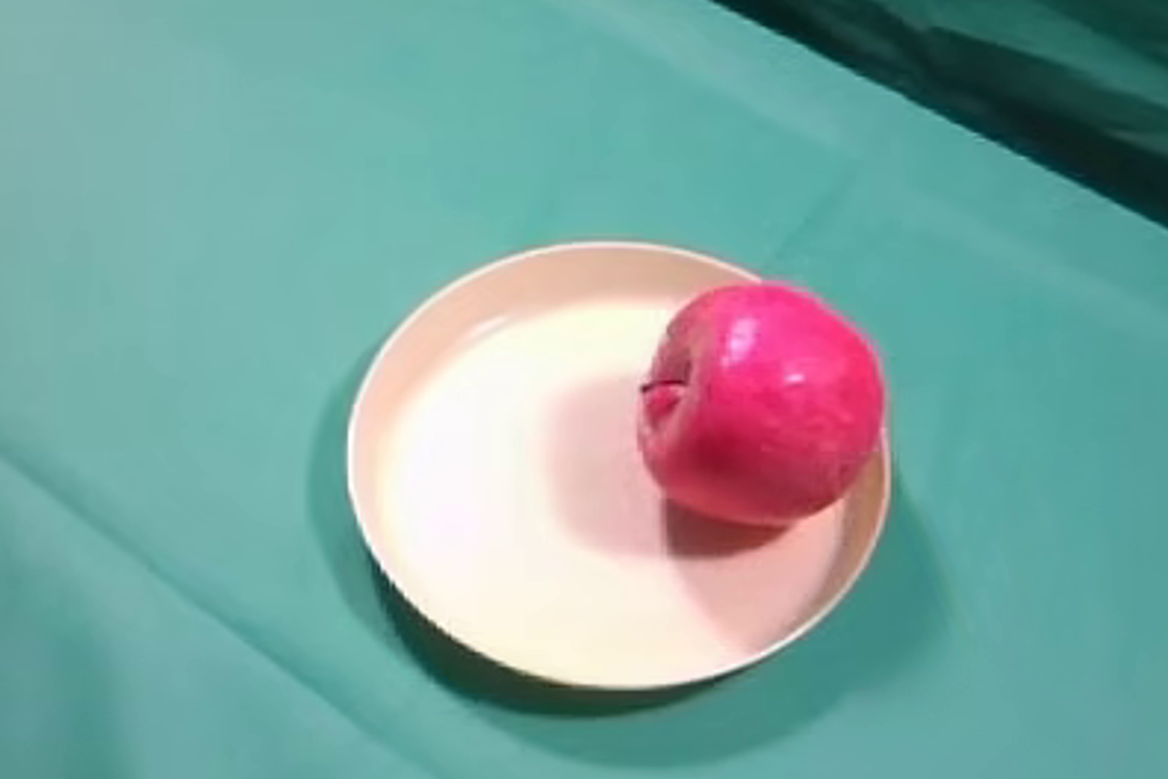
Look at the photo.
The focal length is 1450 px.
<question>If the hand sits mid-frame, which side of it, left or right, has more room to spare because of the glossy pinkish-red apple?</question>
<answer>left</answer>
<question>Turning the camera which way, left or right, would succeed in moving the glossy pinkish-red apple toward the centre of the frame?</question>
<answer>right</answer>
